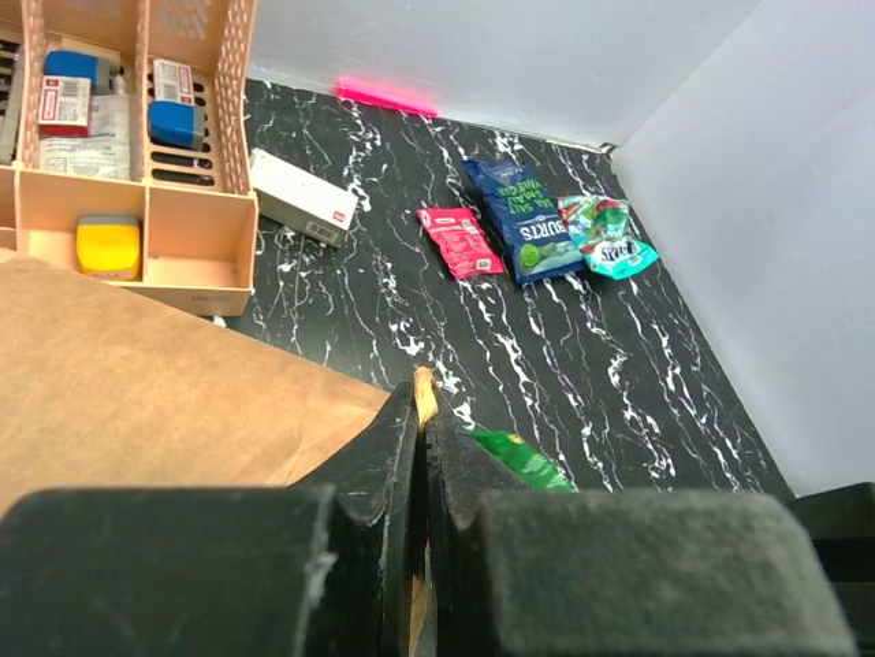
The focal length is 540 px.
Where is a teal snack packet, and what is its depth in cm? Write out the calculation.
Pixel: (596, 219)
Edges: (583, 195), (631, 274)
Apparent span = sqrt((631 - 583)^2 + (274 - 195)^2) = 92 px
Real span ≈ 13.6 cm
Distance = focal length * real span / apparent span = 540 * 13.6 / 92 = 79.8 cm
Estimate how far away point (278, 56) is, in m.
0.666
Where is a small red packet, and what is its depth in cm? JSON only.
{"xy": [454, 229], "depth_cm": 67.2}
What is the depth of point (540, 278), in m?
0.706
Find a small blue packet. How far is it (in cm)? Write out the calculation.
Pixel: (524, 211)
Edges: (500, 162), (553, 275)
Apparent span = sqrt((553 - 500)^2 + (275 - 162)^2) = 125 px
Real span ≈ 17.3 cm
Distance = focal length * real span / apparent span = 540 * 17.3 / 125 = 74.7 cm
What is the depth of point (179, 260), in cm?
47.9
